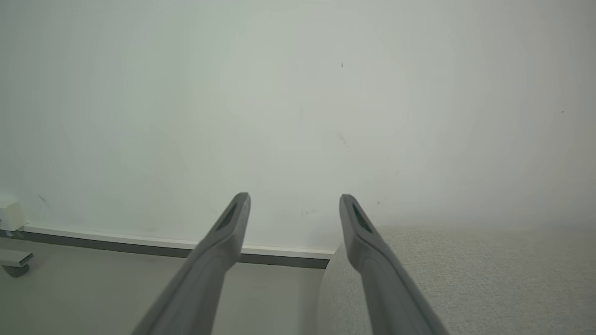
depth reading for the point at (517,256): 29.8 centimeters.
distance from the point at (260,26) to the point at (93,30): 35.5 centimeters.
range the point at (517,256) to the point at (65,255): 106.0 centimeters.
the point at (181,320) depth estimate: 5.9 centimeters.
